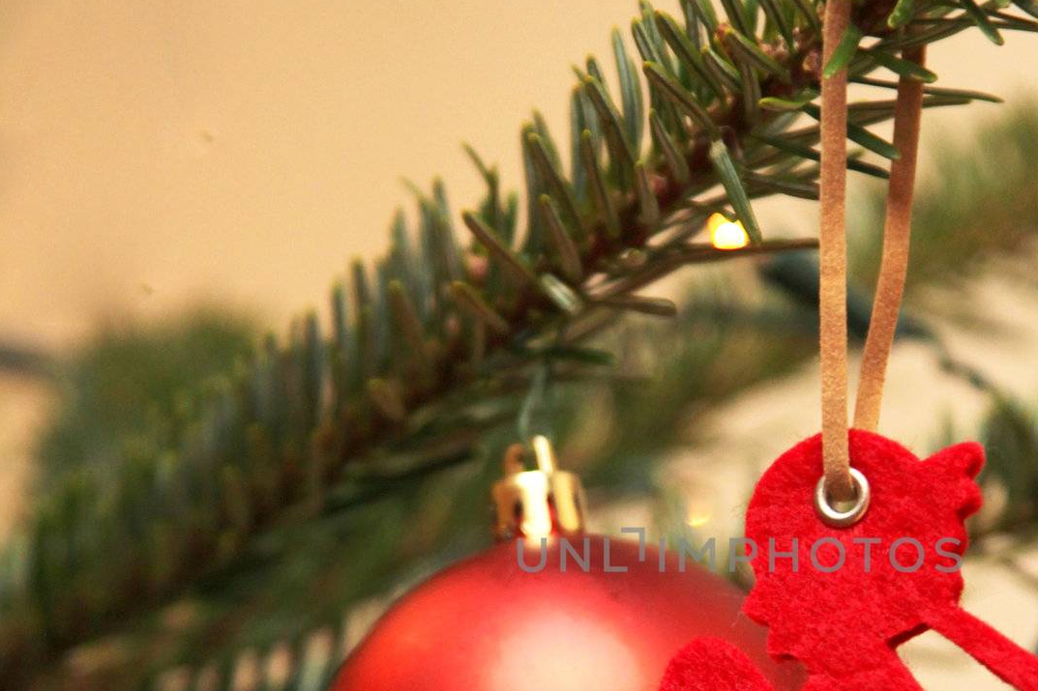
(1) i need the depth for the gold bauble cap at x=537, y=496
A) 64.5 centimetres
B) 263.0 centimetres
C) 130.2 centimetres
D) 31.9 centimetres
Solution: D
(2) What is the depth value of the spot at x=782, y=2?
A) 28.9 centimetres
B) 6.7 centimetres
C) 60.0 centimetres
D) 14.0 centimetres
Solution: A
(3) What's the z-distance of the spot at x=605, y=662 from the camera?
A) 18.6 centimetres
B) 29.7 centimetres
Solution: B
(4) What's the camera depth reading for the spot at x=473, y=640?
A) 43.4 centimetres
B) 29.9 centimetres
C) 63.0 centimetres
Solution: B
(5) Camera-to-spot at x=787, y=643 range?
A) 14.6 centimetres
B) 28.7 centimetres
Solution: B
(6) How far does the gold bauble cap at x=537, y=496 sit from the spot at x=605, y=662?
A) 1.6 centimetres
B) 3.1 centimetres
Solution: B
